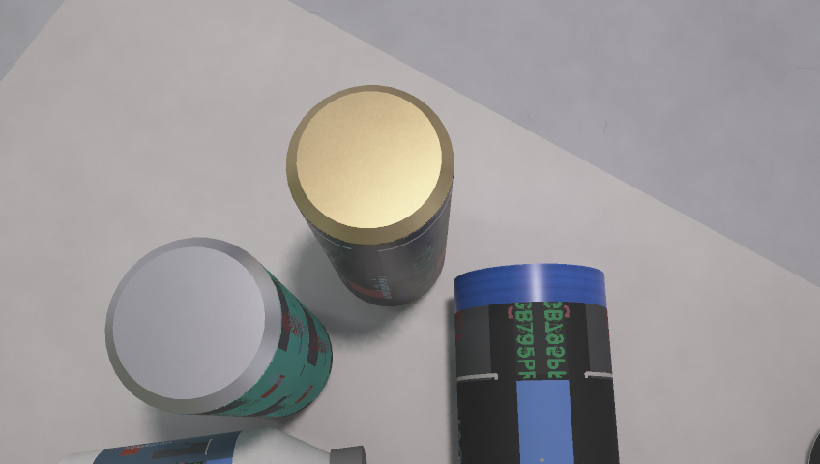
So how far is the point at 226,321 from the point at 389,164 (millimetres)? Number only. 68
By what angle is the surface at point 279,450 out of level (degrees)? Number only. 54
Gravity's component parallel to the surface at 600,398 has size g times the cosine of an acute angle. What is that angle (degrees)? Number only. 45
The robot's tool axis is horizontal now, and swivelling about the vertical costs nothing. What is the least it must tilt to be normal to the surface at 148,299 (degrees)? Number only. 90
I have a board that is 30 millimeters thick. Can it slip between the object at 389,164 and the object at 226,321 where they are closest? No
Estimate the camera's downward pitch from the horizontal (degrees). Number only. 76
